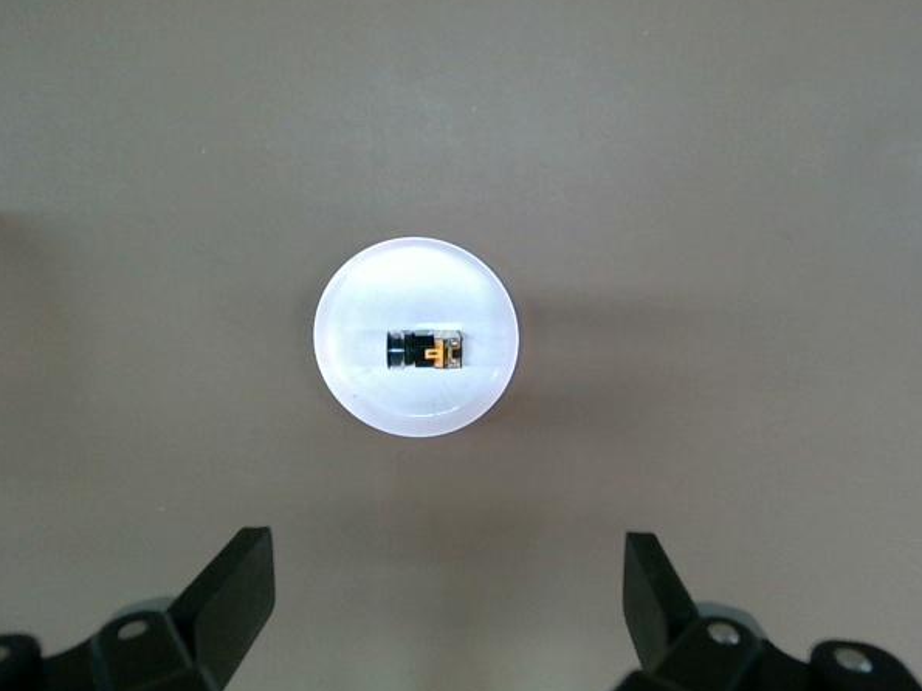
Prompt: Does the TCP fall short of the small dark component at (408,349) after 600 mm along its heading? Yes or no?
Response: no

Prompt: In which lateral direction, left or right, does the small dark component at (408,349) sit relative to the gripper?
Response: left

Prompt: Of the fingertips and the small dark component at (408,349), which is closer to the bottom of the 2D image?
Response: the fingertips

